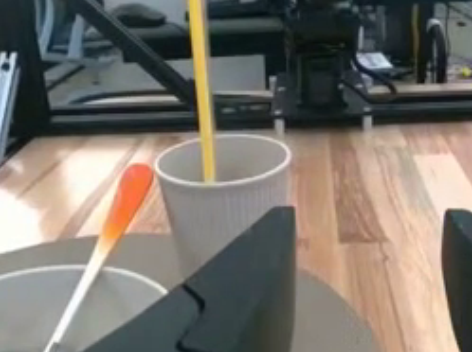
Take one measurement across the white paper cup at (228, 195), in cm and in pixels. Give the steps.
True span ≈ 7.2 cm
Edge pixels: (166, 213), (287, 179)
Span in the image = √((287 - 166)² + (213 - 179)²) = 126 px
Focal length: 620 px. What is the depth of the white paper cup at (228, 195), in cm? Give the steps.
Distance = focal length × true span / span in the image = 620 × 7.2 / 126 = 35.4 cm
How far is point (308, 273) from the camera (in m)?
0.442
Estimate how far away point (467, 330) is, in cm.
9.4
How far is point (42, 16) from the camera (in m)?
0.734
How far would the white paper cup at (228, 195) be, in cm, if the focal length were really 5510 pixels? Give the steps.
Distance = focal length × true span / span in the image = 5510 × 7.2 / 126 = 314.9 cm
